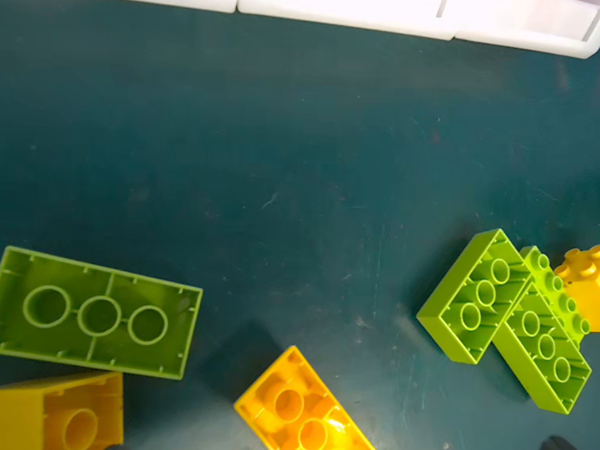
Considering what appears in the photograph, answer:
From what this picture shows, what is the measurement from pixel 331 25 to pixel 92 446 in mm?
211

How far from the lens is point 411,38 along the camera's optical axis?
0.789 feet

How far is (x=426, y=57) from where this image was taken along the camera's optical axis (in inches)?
9.50

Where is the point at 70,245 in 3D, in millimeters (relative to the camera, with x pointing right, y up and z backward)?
(-89, -8, -164)

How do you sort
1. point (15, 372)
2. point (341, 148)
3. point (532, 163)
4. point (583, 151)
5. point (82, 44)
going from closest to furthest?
point (15, 372)
point (82, 44)
point (341, 148)
point (532, 163)
point (583, 151)

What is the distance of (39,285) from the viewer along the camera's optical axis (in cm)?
14.4

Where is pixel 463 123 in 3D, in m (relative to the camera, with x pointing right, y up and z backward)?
(0.103, 0.059, -0.243)

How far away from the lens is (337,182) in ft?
0.677

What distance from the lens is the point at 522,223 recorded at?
0.246 metres

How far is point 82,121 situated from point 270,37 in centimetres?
9.7

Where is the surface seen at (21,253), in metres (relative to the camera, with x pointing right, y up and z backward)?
(-0.092, -0.009, -0.139)

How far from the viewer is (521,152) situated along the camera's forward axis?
25.6cm

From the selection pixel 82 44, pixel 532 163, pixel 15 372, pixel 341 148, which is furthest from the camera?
pixel 532 163

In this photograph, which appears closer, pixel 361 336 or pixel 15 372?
pixel 15 372

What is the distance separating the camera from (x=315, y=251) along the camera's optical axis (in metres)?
0.196

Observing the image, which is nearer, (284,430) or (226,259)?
(284,430)

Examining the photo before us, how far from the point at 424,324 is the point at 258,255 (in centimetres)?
9.2

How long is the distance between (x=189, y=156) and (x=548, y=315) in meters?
0.208

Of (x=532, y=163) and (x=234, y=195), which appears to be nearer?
(x=234, y=195)

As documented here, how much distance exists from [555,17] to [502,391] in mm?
208

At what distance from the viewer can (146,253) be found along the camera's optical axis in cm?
17.2

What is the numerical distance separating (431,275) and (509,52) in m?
0.166

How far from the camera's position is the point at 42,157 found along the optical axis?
0.165 metres
